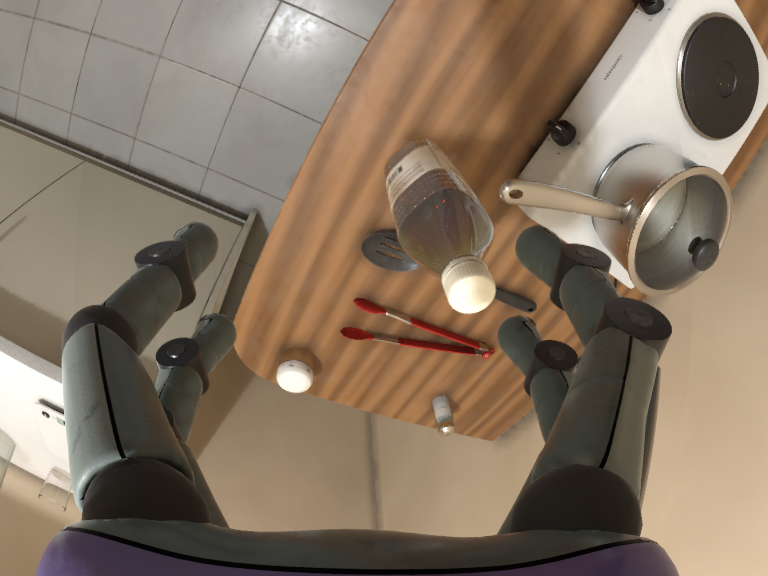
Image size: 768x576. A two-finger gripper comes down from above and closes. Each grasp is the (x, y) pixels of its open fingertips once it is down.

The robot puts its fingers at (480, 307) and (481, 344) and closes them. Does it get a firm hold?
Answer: No

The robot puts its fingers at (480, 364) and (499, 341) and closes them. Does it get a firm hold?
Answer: No

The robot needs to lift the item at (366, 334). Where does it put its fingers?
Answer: [[408, 348], [433, 313]]

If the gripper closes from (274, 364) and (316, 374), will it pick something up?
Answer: Yes

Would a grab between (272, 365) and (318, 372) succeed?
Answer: Yes

